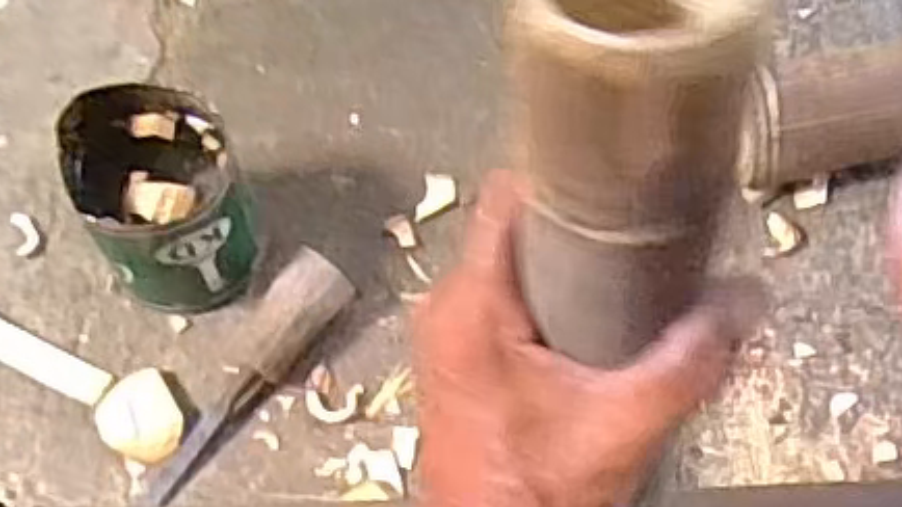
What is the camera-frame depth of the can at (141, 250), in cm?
72.7
